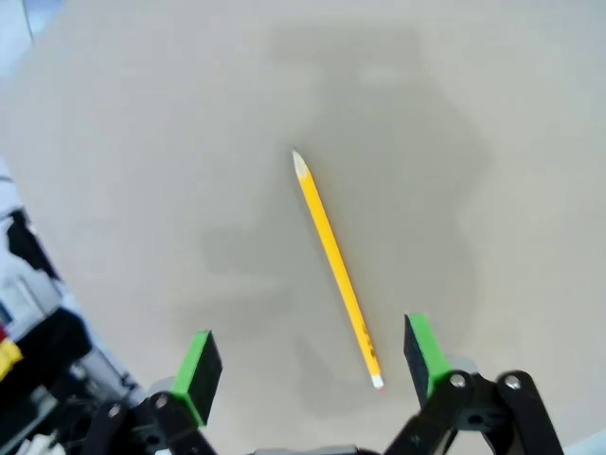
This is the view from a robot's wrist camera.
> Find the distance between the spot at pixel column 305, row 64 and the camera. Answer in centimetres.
16.6
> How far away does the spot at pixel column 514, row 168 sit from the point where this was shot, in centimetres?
16.4
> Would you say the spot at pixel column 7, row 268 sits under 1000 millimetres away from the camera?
No.
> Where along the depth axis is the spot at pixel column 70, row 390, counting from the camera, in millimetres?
1724
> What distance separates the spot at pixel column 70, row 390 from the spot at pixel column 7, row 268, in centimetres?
90.1
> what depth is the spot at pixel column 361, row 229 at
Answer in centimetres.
19.5
